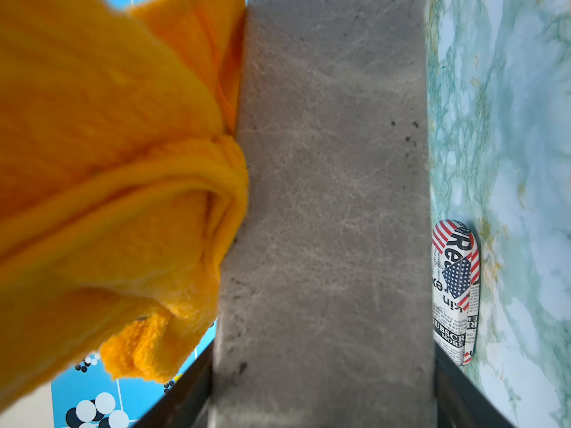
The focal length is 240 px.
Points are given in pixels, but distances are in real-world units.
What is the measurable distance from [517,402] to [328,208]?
0.274m

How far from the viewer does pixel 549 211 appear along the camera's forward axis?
142 millimetres

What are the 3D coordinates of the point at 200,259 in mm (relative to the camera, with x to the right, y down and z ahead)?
(-22, 11, 69)

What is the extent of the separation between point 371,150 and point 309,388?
0.068 meters

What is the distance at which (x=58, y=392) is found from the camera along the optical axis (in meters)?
0.731

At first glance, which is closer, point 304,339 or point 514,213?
point 304,339

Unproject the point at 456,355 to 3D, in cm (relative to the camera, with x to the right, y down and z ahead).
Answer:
(19.4, 14.9, 25.3)

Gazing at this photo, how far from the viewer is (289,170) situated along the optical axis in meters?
0.070

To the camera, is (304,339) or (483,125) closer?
(304,339)

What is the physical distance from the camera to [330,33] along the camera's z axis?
72 millimetres

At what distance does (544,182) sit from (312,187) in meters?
0.190

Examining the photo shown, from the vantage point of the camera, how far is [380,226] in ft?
0.219

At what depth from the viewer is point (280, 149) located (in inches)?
2.78

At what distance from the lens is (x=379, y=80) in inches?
2.72

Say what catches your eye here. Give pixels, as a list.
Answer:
- cloth (95, 184)

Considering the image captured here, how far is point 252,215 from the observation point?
7.1 cm

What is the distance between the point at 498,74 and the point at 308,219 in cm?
23.4

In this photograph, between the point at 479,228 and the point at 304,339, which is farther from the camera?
the point at 479,228
